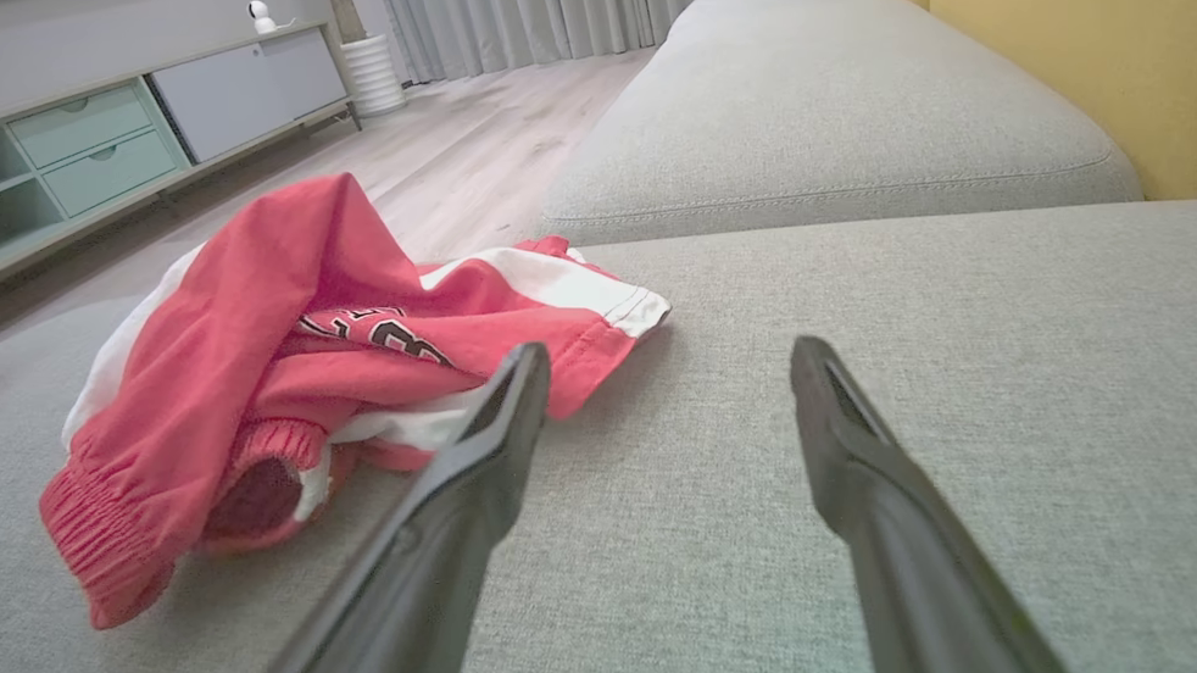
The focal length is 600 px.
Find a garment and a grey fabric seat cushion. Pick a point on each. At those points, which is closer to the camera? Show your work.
Garment: pixel (300, 357), depth ~ 19.9 cm
Grey fabric seat cushion: pixel (814, 107), depth ~ 59.6 cm
Depths: 19.9 < 59.6
Closer: garment
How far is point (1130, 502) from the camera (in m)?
0.17
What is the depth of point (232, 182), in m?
2.42
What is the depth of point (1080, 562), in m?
0.16
